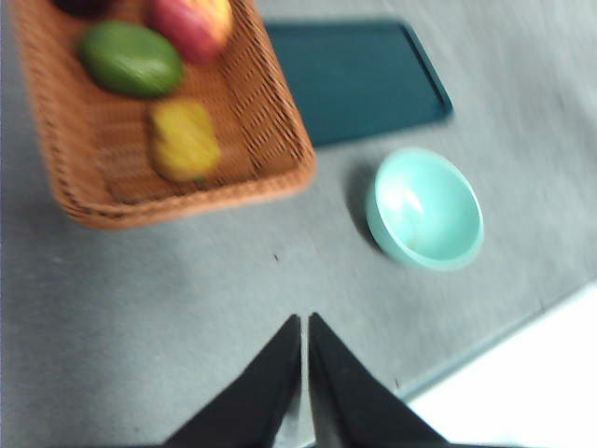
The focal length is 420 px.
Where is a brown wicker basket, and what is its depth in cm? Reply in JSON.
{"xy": [106, 186], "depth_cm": 34.0}
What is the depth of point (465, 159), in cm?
53.0
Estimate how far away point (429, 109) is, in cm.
53.2
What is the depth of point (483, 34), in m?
0.644
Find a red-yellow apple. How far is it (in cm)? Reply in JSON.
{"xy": [198, 25], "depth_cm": 36.1}
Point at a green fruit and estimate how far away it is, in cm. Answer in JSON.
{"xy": [129, 60], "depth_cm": 33.4}
